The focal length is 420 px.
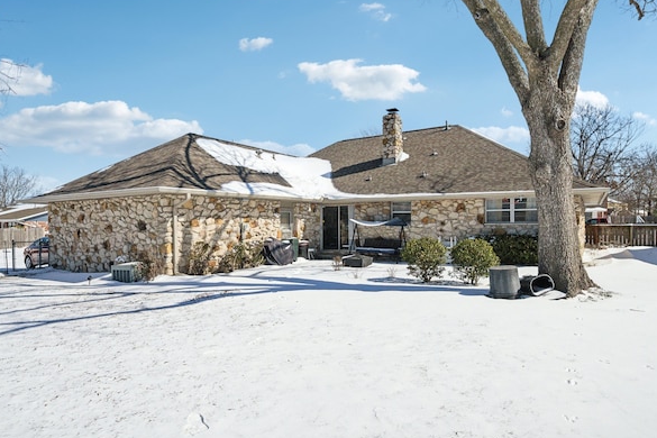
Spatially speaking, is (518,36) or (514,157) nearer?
(518,36)

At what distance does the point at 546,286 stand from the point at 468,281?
1917mm

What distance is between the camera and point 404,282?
997cm

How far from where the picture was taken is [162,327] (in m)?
6.26

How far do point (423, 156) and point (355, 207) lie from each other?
3.86 m

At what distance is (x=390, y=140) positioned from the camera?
18457 mm

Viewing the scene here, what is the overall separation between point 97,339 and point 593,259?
15195 millimetres

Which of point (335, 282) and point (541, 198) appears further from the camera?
point (335, 282)

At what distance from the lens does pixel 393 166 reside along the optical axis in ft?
58.9

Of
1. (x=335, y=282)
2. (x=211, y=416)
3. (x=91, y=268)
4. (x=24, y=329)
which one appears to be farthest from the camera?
(x=91, y=268)

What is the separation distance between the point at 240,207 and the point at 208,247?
6.18ft

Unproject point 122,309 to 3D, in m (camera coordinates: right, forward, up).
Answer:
(-3.68, 7.54, -1.62)

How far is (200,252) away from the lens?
12.0 m

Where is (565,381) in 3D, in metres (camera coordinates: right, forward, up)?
(2.24, 3.93, -1.53)

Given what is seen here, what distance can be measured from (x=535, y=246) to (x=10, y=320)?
1326cm

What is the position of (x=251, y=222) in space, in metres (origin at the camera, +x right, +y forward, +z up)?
(-2.55, 13.90, -0.13)

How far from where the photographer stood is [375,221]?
16.3 meters

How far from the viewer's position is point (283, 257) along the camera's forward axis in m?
14.2

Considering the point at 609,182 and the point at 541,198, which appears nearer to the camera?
the point at 541,198

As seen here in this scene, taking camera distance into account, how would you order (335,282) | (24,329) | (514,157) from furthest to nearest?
(514,157) > (335,282) > (24,329)

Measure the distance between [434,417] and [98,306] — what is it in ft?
22.7

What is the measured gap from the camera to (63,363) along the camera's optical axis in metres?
4.79

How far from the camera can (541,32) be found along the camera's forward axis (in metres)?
8.36
